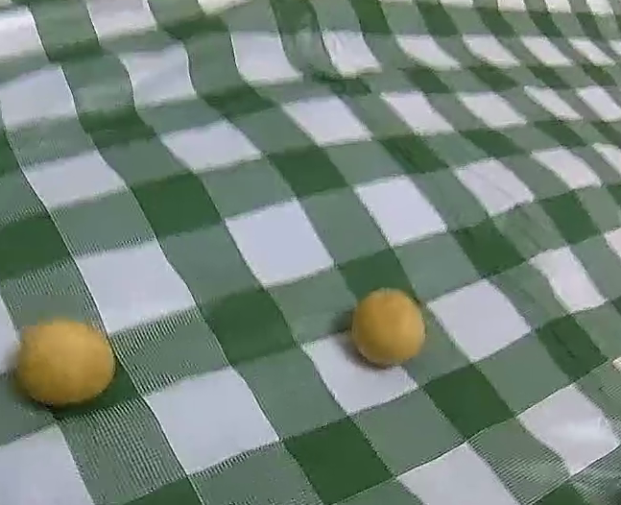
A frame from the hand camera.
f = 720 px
Q: what depth is the surface at [485, 62] at
Measure in centimeters. Round it.
A: about 43 cm
Q: Does the surface at [38, 68] lie farther from the camera than the surface at [499, 38]? Reply YES or NO.
A: NO
Q: Estimate depth: the surface at [604, 328]. Measure in centimeters. Round it.
A: about 28 cm
Q: In three-dimensional space, how far apart are the surface at [613, 249] and the surface at [367, 429]? Measure in centimeters. Round it.
A: about 18 cm
Q: Give an estimate of the distance between the surface at [485, 62] and the surface at [38, 68]. Measure in centimeters. Round it.
A: about 27 cm
